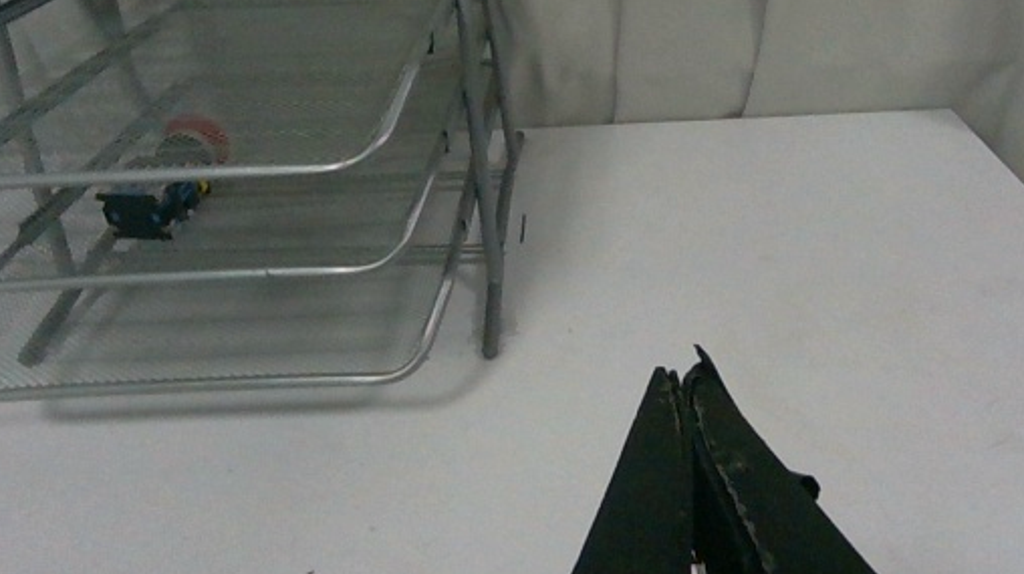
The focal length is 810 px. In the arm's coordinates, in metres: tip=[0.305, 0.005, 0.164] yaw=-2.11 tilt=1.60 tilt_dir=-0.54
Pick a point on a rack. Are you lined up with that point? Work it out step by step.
Rack: at (166, 148)
Going straight down, the gripper lands: below the picture
Offset right in the picture ~ -0.214 m
Offset up in the picture ~ 0.276 m
Picture right, in the arm's axes = (cos(yaw), sin(yaw)) = (cos(-2.11), sin(-2.11)) = (-0.513, -0.858)
Picture up, in the arm's axes = (-sin(yaw), cos(yaw)) = (0.858, -0.513)
Move = offset right * picture right + offset up * picture up = -0.214 * (-0.513, -0.858) + 0.276 * (0.858, -0.513) = (0.347, 0.042) m
New position = tip + move = (0.305, 0.005) + (0.347, 0.042) = (0.652, 0.047) m
Distance to move = sqrt(0.347**2 + 0.042**2) = 0.350 m
Lined up (within 0.02 m)? 0.350 >= 0.02, so no
